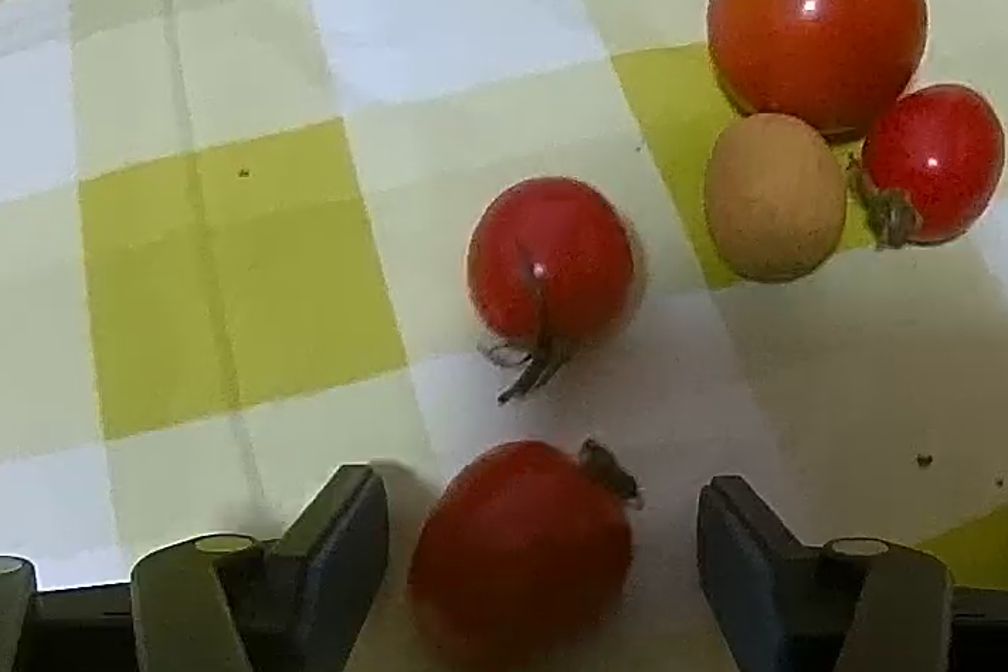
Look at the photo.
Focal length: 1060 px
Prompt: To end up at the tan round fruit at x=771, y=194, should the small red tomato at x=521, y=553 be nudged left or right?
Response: right

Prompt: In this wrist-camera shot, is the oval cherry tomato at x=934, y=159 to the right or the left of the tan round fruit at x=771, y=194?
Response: right

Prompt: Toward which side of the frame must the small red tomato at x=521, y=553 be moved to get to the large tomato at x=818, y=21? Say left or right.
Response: right

